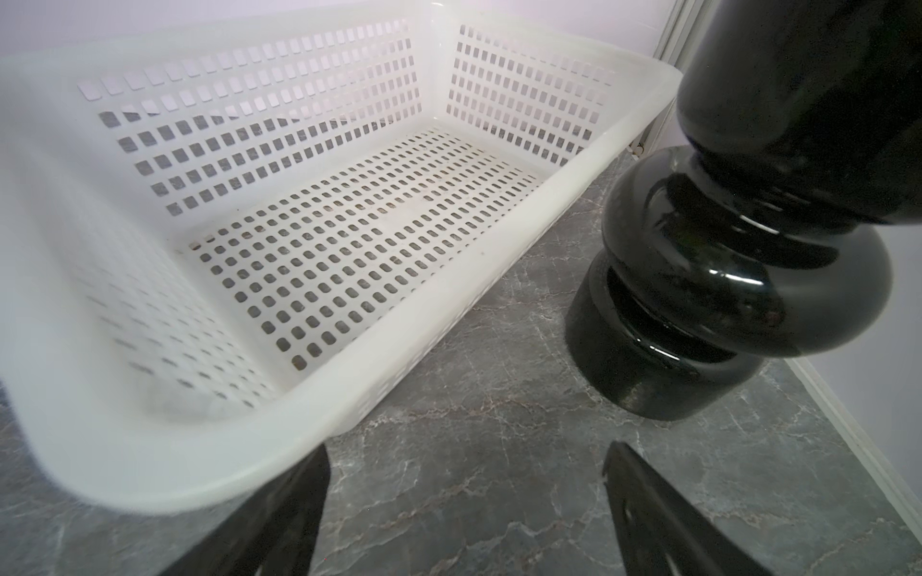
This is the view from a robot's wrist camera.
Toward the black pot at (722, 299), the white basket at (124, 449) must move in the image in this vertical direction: up.
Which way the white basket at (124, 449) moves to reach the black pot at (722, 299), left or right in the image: right.
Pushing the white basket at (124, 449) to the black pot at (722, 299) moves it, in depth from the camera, farther
